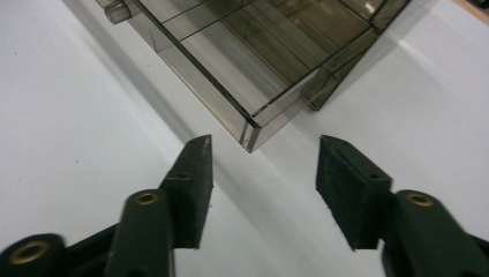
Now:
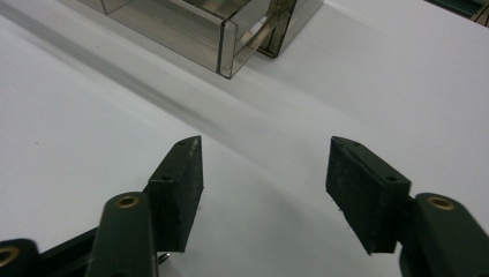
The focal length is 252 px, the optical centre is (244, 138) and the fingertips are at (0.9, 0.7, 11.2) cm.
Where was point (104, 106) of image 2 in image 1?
[137, 134]
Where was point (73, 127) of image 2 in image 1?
[107, 151]
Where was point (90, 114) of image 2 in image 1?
[124, 141]
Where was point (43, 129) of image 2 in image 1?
[83, 149]
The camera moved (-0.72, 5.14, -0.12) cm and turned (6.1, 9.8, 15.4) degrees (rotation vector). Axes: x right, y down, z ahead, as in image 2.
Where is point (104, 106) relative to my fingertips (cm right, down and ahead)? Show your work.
Match in image 1: (137, 134)
Lens distortion: small
With the camera's turn undone = (137, 134) rotated by (-6.1, -9.8, -15.4) degrees = (88, 199)
Parallax in y = 199 − 106 = 93 px
Pixels from centre = 199 − 138 = 61 px
Depth = (focal length × move down − pixels from centre × move ahead) / parallax = (252 × 5.14 − 61 × (-0.12)) / 93 = (1295.28 − (-7.32)) / 93 = 1302.6 / 93 = 14.0 cm
Right of the camera = (x − centre x) × depth / focal length = (104 − 244) × 14.0 / 252 = -7.8 cm
Down from the camera = (y − centre y) × depth / focal length = (106 − 138) × 14.0 / 252 = -1.8 cm
Offset = (right, down, depth) − fingertips = (-7.8, -1.8, 14.0) − (0.9, 0.7, 11.2) = (-8.7, -2.5, 2.8) cm
Would the fingertips close on that exact spot? no
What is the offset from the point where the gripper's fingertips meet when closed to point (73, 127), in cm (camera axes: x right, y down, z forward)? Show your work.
Match in image 1: (107, 151)
Lens distortion: small
With the camera's turn undone = (107, 151) rotated by (-6.1, -9.8, -15.4) degrees = (55, 229)
Parallax in y = 229 − 127 = 102 px
Pixels from centre = 229 − 138 = 91 px
Depth = (focal length × move down − pixels from centre × move ahead) / parallax = (252 × 5.14 − 91 × (-0.12)) / 102 = (1295.28 − (-10.92)) / 102 = 1306.2 / 102 = 12.8 cm
Right of the camera = (x − centre x) × depth / focal length = (73 − 244) × 12.8 / 252 = -8.7 cm
Down from the camera = (y − centre y) × depth / focal length = (127 − 138) × 12.8 / 252 = -0.6 cm
Offset = (right, down, depth) − fingertips = (-8.7, -0.6, 12.8) − (0.9, 0.7, 11.2) = (-9.6, -1.3, 1.6) cm
Would the fingertips close on that exact spot? no
